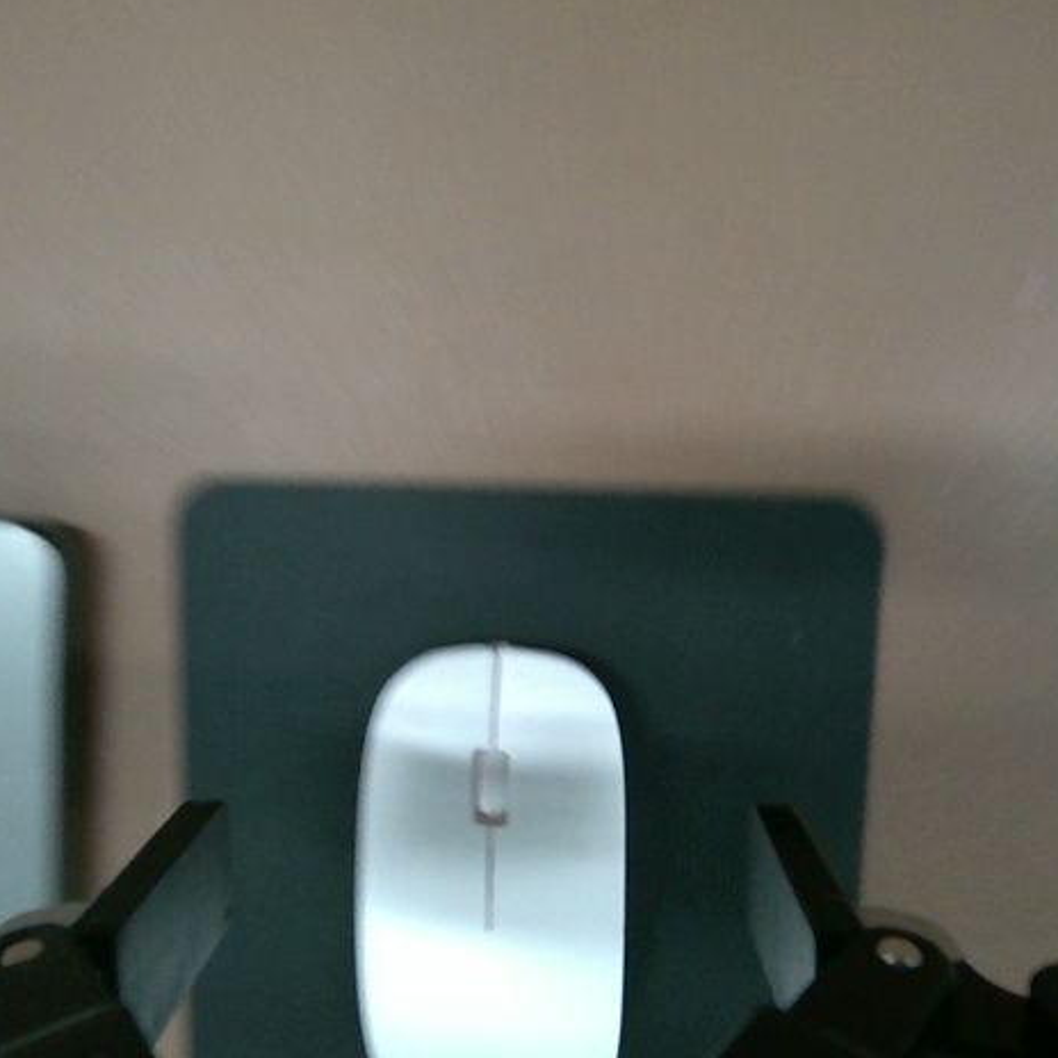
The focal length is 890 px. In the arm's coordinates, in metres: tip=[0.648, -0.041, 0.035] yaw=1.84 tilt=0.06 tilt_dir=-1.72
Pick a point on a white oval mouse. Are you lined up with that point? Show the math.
White oval mouse: pixel (489, 831)
Spot straight below the gripper: (503, 806)
Gap right in the picture: about -0.004 m
Gap up in the picture: about -0.005 m
Picture right, in the arm's axes = (cos(yaw), sin(yaw)) = (cos(1.84), sin(1.84)) = (-0.266, 0.964)
Picture up, in the arm's axes = (-sin(yaw), cos(yaw)) = (-0.964, -0.266)
Move = gap right * picture right + gap up * picture up = -0.004 * (-0.266, 0.964) + (-0.005) * (-0.964, -0.266) = (0.006, -0.003) m
New position = tip + move = (0.648, -0.041) + (0.006, -0.003) = (0.654, -0.044) m
Length of the move = sqrt(0.006^2 + (-0.003)^2) = 0.007 m
Lined up (within 0.02 m)? 0.007 < 0.02, so yes
